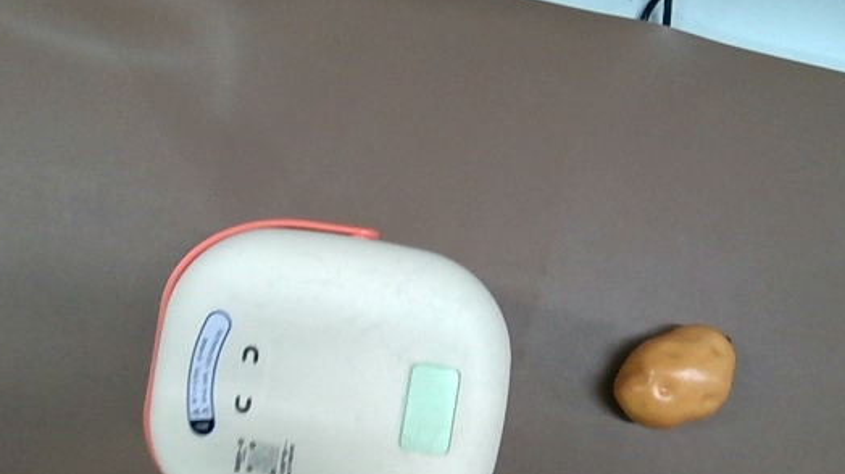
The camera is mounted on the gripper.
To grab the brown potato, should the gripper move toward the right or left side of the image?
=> Right.
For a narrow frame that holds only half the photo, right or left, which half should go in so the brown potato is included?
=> Right.
